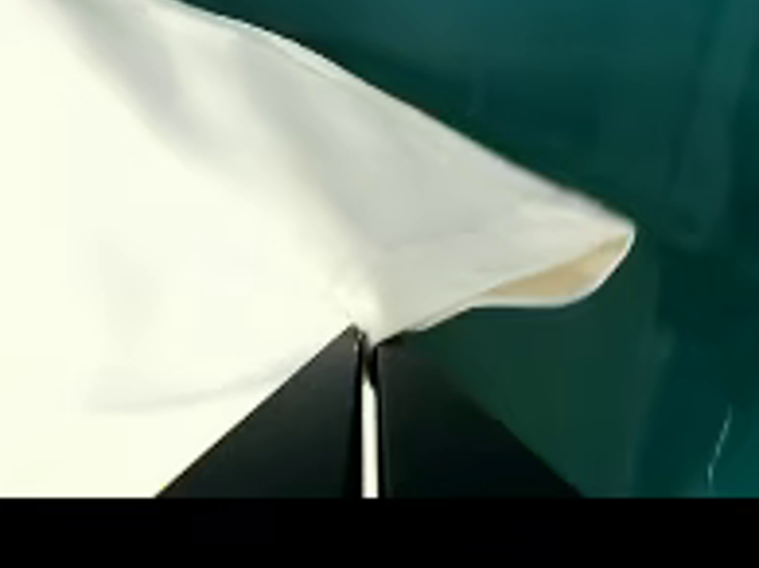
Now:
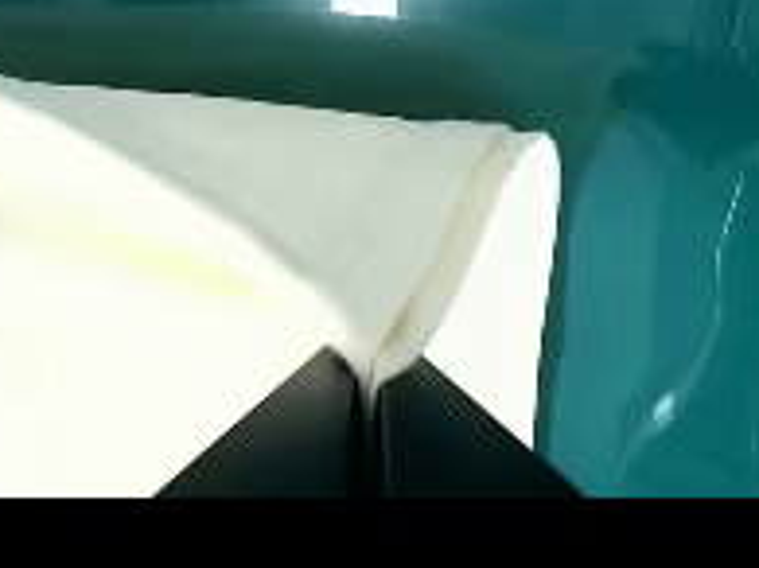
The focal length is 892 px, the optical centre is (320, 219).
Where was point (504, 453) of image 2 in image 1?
on the gripper
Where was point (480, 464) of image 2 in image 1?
on the gripper
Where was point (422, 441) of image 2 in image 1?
on the gripper
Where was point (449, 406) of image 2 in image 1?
on the gripper
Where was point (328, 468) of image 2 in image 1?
on the gripper
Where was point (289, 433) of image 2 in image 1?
on the gripper
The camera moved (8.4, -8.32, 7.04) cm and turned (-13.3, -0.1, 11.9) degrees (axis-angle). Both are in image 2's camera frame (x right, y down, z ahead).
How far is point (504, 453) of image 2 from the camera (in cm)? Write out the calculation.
Match in image 1: it moves with the camera, so can't triangulate
Depth ~ 11.4 cm
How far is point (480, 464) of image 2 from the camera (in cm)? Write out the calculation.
Match in image 1: it moves with the camera, so can't triangulate
Depth ~ 11.1 cm
